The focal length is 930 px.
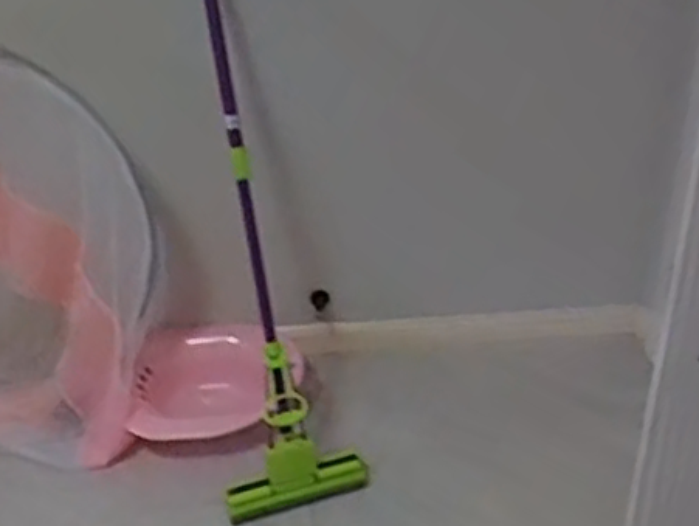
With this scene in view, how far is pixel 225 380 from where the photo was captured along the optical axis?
6.904 ft

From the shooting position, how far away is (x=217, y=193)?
182.8 centimetres

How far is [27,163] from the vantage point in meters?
1.812

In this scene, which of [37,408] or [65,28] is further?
[37,408]

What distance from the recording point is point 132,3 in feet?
5.510

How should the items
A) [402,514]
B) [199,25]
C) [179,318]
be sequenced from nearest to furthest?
[199,25] < [402,514] < [179,318]

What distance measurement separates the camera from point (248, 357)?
81.31 inches

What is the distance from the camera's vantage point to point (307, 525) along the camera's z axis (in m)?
1.777

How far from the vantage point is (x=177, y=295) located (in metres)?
2.021

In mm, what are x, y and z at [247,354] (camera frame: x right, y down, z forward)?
(-225, 200, 2057)

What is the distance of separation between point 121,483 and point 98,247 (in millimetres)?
463

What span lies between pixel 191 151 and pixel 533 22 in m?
0.941

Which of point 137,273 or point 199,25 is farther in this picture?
point 137,273

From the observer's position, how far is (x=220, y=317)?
6.650ft

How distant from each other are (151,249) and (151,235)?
0.113 ft

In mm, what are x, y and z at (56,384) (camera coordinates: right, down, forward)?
(-607, 250, 1949)

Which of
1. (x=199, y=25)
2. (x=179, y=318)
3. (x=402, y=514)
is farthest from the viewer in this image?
(x=179, y=318)

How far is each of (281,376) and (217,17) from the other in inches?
26.68

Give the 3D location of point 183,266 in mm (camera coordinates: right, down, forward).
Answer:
(-350, 6, 1972)

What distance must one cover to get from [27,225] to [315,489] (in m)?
0.775

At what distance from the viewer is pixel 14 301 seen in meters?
1.939

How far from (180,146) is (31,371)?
0.582 meters

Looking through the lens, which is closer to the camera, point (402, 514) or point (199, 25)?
point (199, 25)
